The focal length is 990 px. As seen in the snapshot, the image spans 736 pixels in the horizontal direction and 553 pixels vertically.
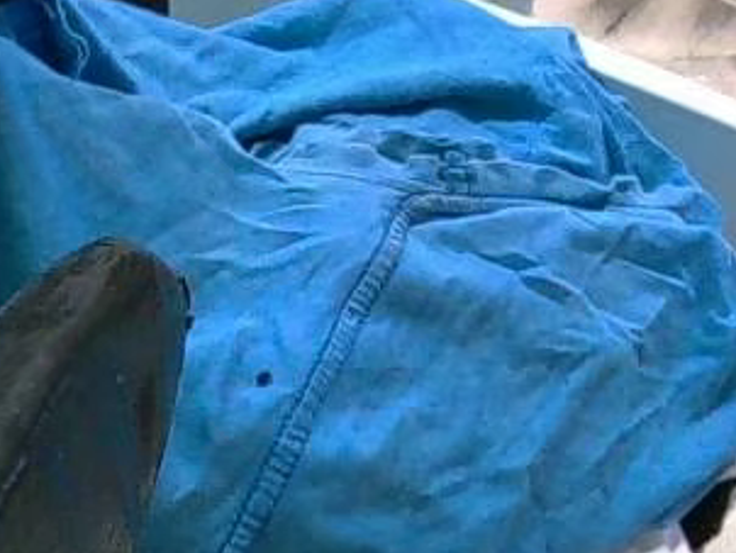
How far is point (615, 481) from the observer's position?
0.320 meters

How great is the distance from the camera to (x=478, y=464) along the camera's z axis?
0.302m

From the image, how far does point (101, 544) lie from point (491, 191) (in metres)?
0.270

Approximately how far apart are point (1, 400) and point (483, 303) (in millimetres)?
255

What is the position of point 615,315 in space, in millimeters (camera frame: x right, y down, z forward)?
(84, 13, 332)

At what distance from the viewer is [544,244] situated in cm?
32.9

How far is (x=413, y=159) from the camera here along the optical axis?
0.339 meters

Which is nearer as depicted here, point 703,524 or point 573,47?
point 703,524

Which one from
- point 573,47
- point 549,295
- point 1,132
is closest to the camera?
point 1,132

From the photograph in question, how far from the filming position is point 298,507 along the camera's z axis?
0.282 meters

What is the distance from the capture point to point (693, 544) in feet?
1.158

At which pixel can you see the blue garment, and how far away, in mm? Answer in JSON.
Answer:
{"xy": [383, 339], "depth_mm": 308}

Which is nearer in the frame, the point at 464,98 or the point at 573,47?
the point at 464,98

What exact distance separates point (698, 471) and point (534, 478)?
0.063 meters

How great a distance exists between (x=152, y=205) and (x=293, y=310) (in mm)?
54

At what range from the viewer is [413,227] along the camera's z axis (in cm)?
32.3

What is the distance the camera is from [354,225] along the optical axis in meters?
0.318

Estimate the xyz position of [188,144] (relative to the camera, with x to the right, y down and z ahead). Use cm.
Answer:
(-5.6, -4.1, 31.4)
